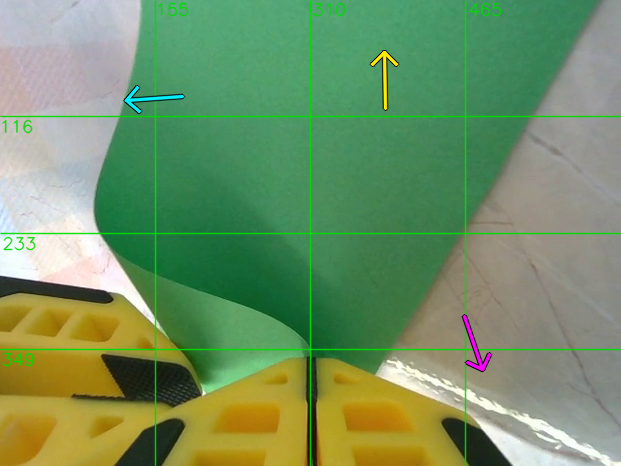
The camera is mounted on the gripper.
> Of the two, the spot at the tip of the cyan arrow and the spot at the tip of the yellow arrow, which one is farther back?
spot at the tip of the cyan arrow
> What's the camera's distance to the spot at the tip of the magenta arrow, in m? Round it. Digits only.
0.08
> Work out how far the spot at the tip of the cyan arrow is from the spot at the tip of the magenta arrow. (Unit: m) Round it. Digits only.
0.12
